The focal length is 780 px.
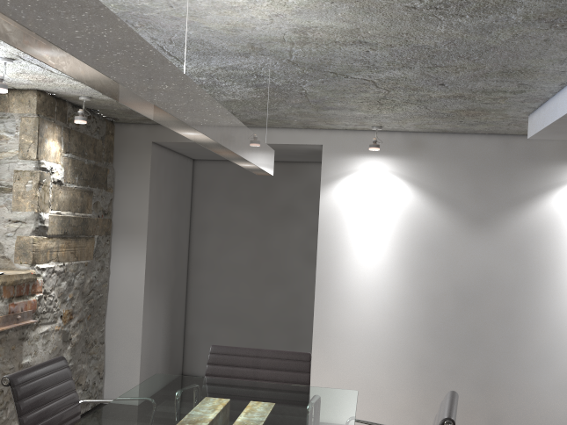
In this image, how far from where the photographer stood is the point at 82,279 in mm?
5306

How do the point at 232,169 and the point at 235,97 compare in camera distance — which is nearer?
the point at 235,97

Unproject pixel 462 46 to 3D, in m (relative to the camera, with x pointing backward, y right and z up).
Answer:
(-3.12, 0.70, 0.66)

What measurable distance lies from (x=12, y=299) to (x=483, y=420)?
333 cm

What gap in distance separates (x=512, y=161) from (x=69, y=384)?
3.69 m

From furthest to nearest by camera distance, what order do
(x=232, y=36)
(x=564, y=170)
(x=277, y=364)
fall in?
(x=564, y=170) → (x=277, y=364) → (x=232, y=36)

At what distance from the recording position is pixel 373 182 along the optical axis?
5682 mm

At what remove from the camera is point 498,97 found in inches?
165

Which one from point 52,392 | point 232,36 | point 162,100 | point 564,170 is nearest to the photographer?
point 162,100

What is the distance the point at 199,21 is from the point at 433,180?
3.09 metres

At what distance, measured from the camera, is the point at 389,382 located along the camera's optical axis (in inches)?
221

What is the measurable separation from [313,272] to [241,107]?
2527mm

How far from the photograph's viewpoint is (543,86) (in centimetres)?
384

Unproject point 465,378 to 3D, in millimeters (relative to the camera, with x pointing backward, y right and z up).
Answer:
(-5561, 1286, -1180)

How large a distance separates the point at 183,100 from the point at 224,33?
4.38 ft

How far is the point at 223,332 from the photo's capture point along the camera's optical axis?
716 centimetres

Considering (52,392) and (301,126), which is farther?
(301,126)

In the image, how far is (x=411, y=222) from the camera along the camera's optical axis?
5.64 m

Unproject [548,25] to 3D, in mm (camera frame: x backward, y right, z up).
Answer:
(-2791, 924, 653)

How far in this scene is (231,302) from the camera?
23.5 ft

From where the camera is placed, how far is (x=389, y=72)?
12.0 ft

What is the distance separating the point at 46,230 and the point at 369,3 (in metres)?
2.83
